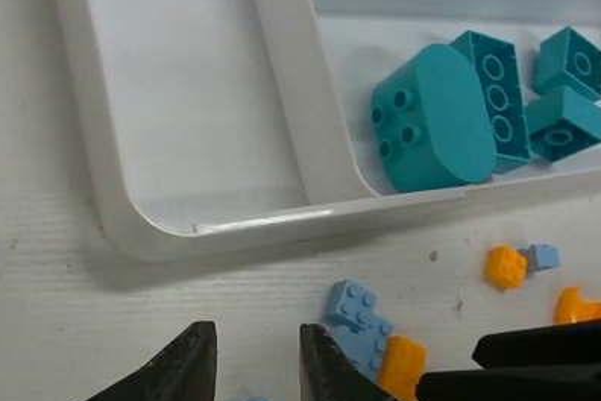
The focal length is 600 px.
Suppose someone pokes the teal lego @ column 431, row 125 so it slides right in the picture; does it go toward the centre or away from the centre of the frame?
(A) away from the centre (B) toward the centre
(A) away from the centre
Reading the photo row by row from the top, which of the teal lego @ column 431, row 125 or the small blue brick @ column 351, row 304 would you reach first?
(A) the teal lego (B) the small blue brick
(A) the teal lego
